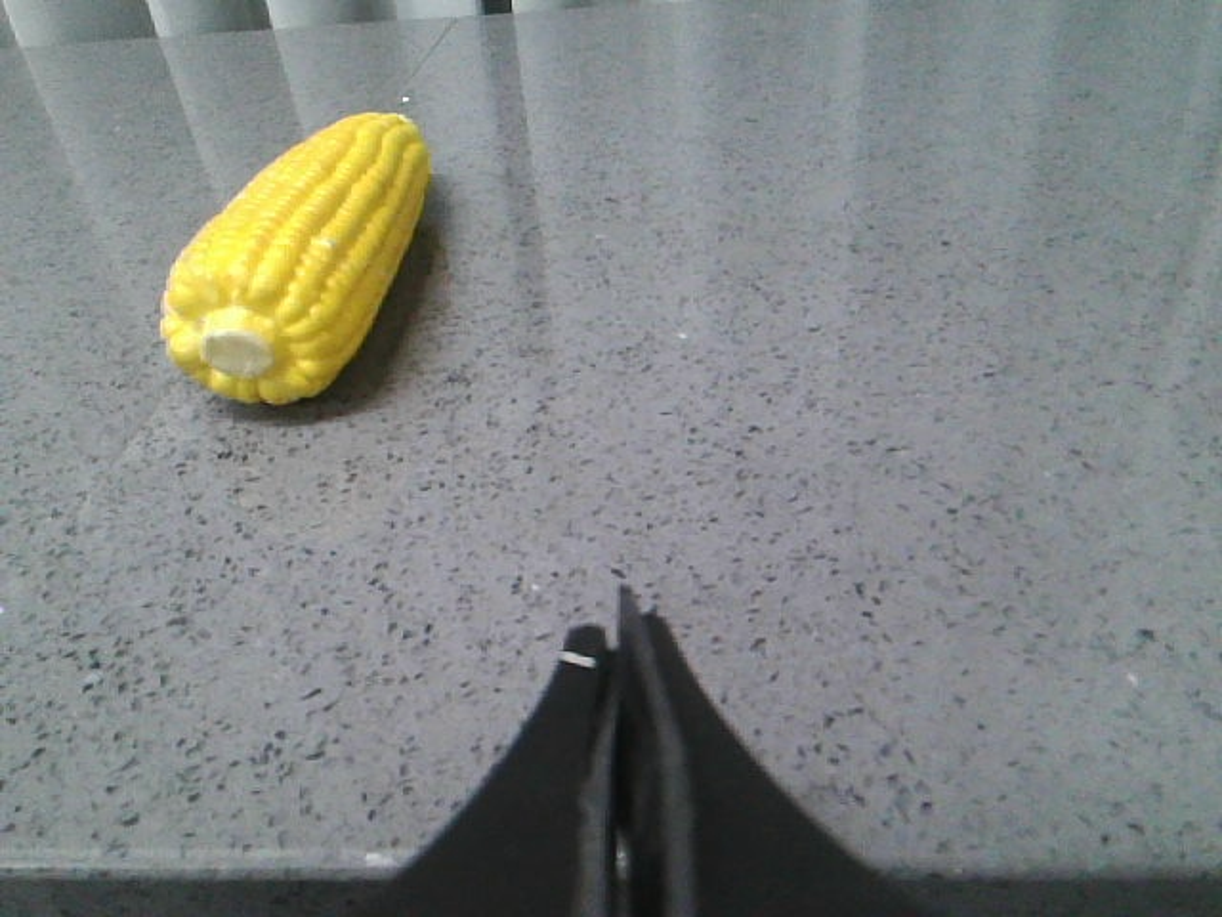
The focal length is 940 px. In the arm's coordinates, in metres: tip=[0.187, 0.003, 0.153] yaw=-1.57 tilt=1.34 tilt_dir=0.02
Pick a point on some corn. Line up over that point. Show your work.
Corn: at (304, 256)
Where the gripper would land: (659, 898)
Offset right in the picture ≈ -0.081 m
Offset up in the picture ≈ 0.150 m
Picture right, in the arm's axes = (cos(yaw), sin(yaw)) = (cos(-1.57), sin(-1.57)) = (0.001, -1.000)
Picture up, in the arm's axes = (-sin(yaw), cos(yaw)) = (1.000, 0.001)
Move = offset right × picture right + offset up × picture up = -0.081 × (0.001, -1.000) + 0.150 × (1.000, 0.001) = (0.150, 0.081) m
Goal = tip + move = (0.187, 0.003) + (0.150, 0.081) = (0.337, 0.084) m
Length of the move = √(0.150² + 0.081²) = 0.170 m
Lined up before moving (within 0.02 m)? 0.170 ≥ 0.02, so no
